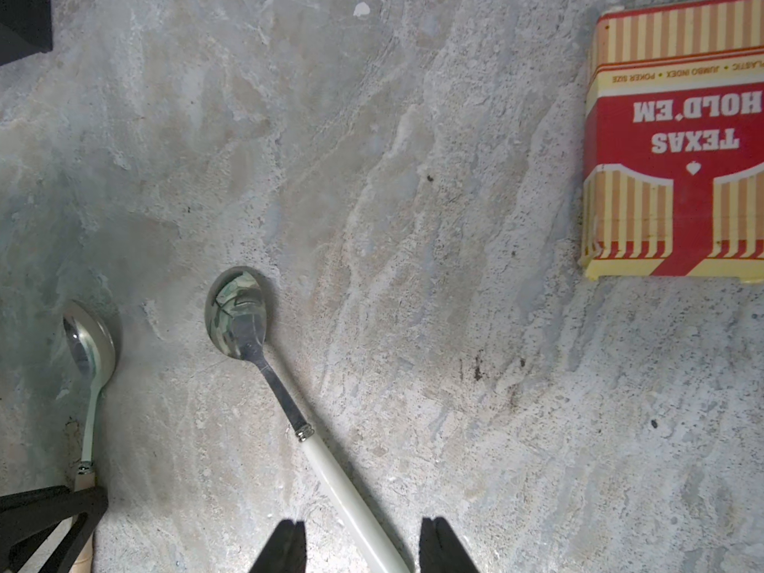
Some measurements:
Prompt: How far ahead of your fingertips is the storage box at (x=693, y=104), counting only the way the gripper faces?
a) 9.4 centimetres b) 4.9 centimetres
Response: a

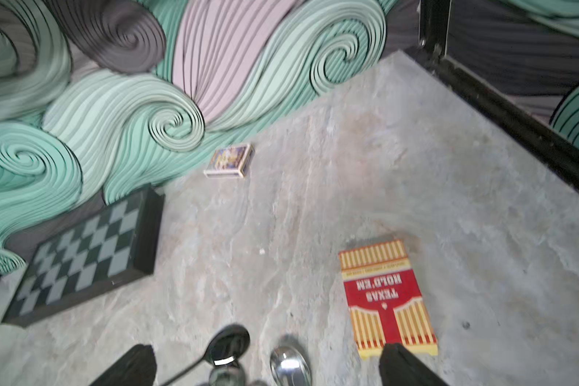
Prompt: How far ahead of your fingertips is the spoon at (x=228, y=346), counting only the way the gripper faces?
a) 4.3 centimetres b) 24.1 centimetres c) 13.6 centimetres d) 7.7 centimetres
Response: c

